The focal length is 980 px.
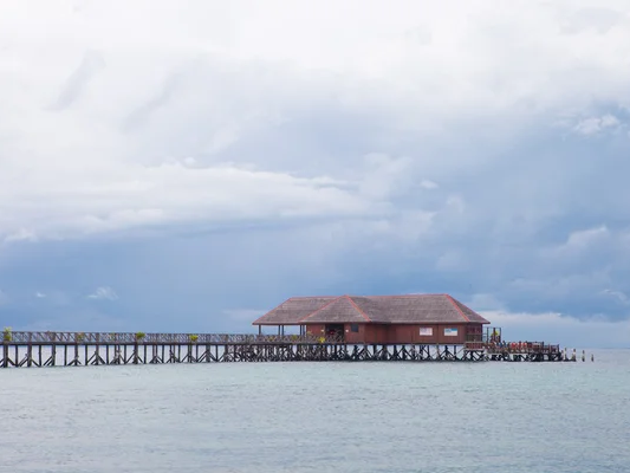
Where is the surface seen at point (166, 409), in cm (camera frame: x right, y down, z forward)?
(-680, 791, 4479)

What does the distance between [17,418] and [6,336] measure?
31.4m

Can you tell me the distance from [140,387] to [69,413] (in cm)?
1442

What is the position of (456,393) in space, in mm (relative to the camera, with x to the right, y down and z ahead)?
(7936, 8762, 54870)

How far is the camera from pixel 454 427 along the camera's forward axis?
3925 cm

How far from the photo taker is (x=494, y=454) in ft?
107

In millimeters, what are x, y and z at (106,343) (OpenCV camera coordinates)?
(-16266, 8363, 76697)

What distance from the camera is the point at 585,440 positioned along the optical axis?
36.0m

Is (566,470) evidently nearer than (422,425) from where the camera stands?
Yes

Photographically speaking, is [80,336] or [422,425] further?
[80,336]

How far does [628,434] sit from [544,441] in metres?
4.29

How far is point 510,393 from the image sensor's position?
55.4m

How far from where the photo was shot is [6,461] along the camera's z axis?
98.8ft

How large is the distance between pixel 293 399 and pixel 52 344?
2874 centimetres

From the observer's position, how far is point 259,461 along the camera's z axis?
30579 millimetres

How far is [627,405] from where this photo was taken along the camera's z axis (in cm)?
5002

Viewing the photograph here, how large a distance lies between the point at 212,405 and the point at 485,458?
18.3 metres

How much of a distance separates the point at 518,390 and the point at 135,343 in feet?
112

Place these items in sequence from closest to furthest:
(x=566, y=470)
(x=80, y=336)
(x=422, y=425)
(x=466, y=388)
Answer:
(x=566, y=470) → (x=422, y=425) → (x=466, y=388) → (x=80, y=336)

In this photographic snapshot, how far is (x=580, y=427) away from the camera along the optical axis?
131ft

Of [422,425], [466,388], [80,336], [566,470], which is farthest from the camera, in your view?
[80,336]

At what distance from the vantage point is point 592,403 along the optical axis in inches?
1969
